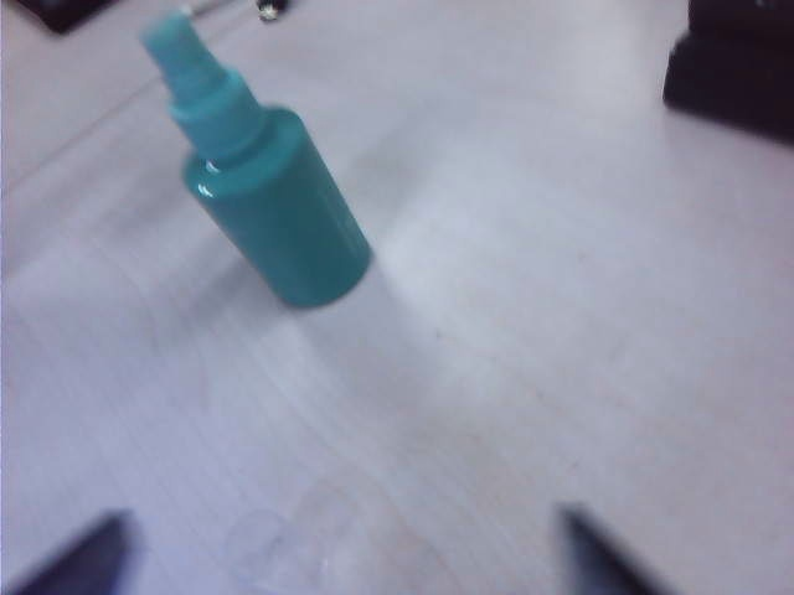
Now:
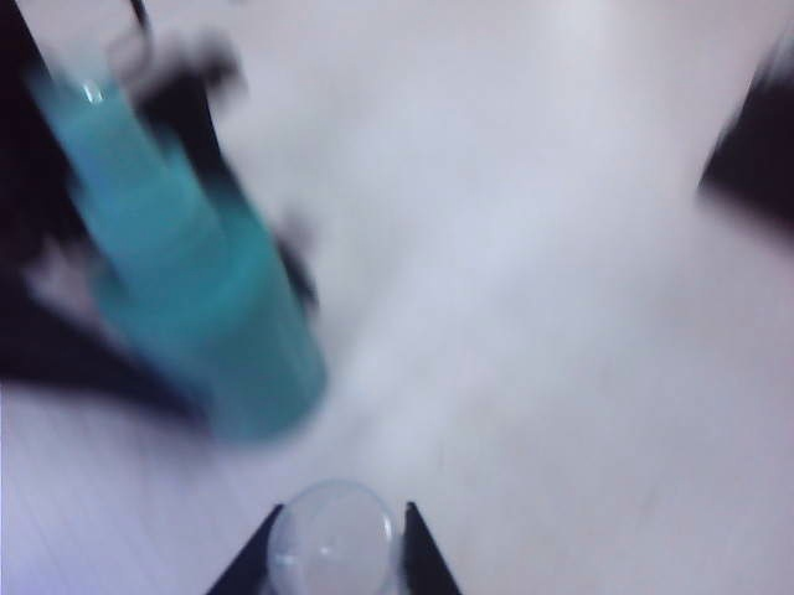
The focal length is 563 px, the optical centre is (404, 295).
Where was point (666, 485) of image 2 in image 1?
[630, 346]
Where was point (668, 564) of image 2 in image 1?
[631, 407]
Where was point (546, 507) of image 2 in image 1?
[526, 374]
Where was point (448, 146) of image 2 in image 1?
[444, 110]
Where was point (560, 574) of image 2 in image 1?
[537, 423]
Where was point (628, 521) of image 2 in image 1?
[596, 377]
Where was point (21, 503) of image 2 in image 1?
[116, 418]
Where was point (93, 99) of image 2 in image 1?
moved
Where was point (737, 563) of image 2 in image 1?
[694, 400]
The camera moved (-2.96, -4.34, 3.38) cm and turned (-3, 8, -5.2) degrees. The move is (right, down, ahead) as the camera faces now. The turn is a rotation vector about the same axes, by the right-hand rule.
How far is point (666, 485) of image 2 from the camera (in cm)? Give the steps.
Same point in image 1: (630, 346)
Lens distortion: small
With the camera's turn undone = (630, 346) rotated by (3, -8, 5.2) degrees = (539, 331)
Shift in y = 331 - 485 = -154 px
Pixels from centre = 331 - 295 = 36 px
Depth = (focal length * move down - pixels from centre * move ahead) / shift = (563 * (-4.34) - 36 * 3.38) / (-154) = (-2443.42 - 121.68) / (-154) = -2565.1 / (-154) = 16.7 cm
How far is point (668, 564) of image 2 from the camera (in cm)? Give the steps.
Same point in image 1: (631, 407)
Lens distortion: small
With the camera's turn undone = (631, 407) rotated by (3, -8, 5.2) degrees = (533, 388)
Shift in y = 388 - 564 = -176 px
Pixels from centre = 388 - 295 = 93 px
Depth = (focal length * move down - pixels from centre * move ahead) / shift = (563 * (-4.34) - 93 * 3.38) / (-176) = (-2443.42 - 314.34) / (-176) = -2757.76 / (-176) = 15.7 cm
